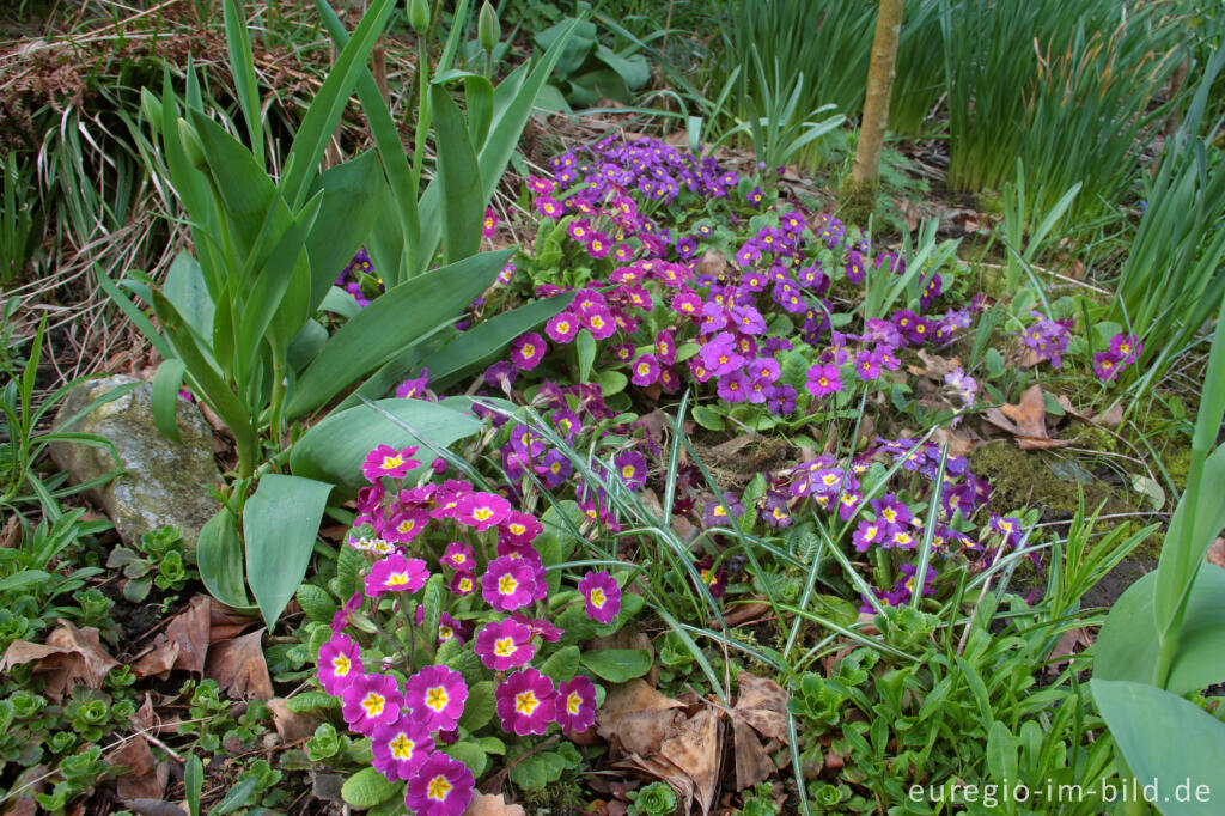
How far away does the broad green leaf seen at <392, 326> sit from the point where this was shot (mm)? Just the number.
831
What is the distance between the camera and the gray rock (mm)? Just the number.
830
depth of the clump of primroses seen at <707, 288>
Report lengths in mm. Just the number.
1080
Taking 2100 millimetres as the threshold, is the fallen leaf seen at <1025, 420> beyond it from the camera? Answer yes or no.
No.
